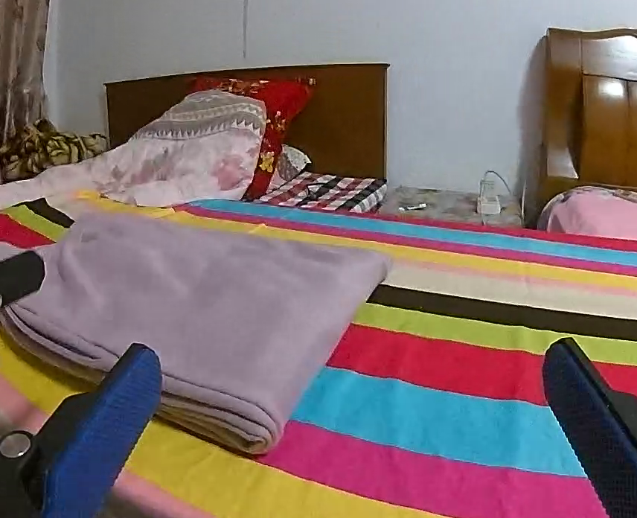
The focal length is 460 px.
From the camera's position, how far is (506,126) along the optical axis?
62.15 inches

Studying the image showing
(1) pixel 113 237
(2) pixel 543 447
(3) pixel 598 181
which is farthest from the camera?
(3) pixel 598 181

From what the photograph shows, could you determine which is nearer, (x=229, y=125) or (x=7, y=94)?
(x=229, y=125)

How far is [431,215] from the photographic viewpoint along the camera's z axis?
1.455m

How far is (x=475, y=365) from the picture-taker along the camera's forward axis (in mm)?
312

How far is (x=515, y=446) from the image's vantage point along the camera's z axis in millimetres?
230

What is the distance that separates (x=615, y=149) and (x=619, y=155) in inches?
0.99

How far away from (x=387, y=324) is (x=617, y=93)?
4.802ft

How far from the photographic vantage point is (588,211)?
3.544 ft

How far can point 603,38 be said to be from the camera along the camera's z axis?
1274mm

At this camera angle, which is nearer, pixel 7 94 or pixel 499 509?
pixel 499 509

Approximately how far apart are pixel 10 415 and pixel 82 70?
8.124 ft

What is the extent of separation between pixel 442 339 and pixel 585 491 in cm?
17.6

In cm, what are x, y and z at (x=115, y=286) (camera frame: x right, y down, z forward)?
(-15.7, 2.3, 33.1)

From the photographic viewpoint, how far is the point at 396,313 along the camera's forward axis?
1.275 ft

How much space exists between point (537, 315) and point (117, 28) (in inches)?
93.97

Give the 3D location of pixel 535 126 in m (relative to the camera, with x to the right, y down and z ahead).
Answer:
(0.817, -0.494, 1.540)

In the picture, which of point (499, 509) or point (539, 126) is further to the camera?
point (539, 126)

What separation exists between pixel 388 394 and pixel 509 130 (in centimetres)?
156.8

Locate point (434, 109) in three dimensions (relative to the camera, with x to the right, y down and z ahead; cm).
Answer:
(44.1, -57.2, 165.0)

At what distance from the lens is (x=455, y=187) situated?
1730mm

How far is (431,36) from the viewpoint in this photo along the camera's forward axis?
1.556m

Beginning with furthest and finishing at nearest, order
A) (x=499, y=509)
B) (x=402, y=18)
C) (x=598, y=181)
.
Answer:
(x=402, y=18) → (x=598, y=181) → (x=499, y=509)
